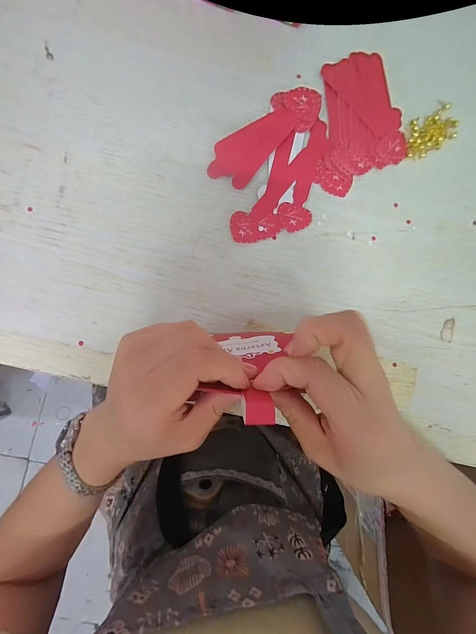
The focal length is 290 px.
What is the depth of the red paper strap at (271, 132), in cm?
29.6
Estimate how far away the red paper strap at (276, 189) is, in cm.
29.6
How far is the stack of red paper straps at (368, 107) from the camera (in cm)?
30.6
